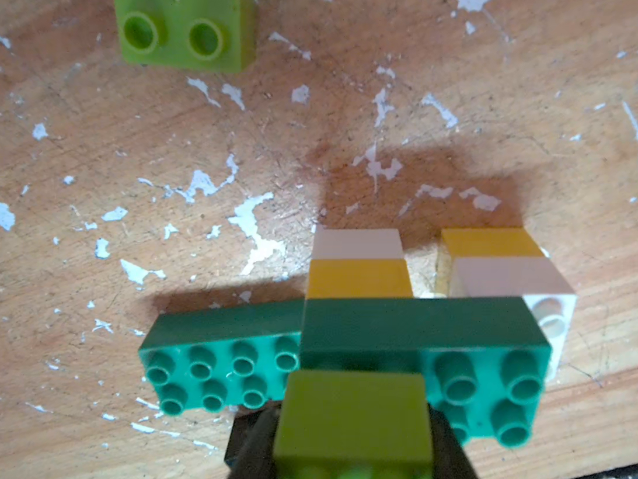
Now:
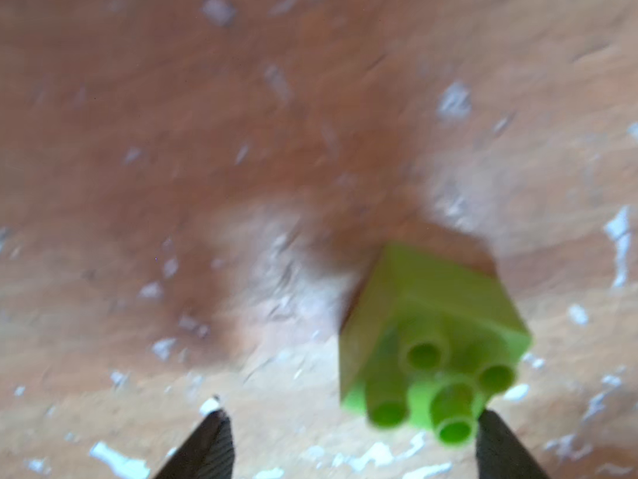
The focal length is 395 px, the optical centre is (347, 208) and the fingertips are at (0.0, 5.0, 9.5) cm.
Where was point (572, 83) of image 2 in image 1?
out of view
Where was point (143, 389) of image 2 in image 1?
out of view
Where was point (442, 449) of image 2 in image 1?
[257, 173]
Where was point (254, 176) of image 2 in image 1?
out of view
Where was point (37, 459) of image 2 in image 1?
out of view
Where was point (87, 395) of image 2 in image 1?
out of view
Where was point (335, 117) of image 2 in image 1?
out of view
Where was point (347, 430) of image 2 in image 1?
[164, 154]
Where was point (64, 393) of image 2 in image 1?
out of view
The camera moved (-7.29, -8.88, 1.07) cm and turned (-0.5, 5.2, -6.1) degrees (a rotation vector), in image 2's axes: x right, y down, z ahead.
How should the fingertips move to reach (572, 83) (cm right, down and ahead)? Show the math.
Same point in image 1: out of view, so can't triangulate
Depth ≈ 7.9 cm
Right of the camera ≈ 4.5 cm
Down from the camera ≈ -2.3 cm
From the fingertips = (right, down, depth) - fingertips = (4.5, -2.3, 7.9) - (0.0, 5.0, 9.5) = (4.5, -7.3, -1.6) cm
Between the fingers? no
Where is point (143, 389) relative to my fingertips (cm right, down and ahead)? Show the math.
Same point in image 1: out of view, so can't triangulate
Depth ≈ 10.7 cm
Right of the camera ≈ -5.6 cm
Down from the camera ≈ 4.6 cm
From the fingertips = (right, down, depth) - fingertips = (-5.6, 4.6, 10.7) - (0.0, 5.0, 9.5) = (-5.6, -0.4, 1.2) cm
Between the fingers? no
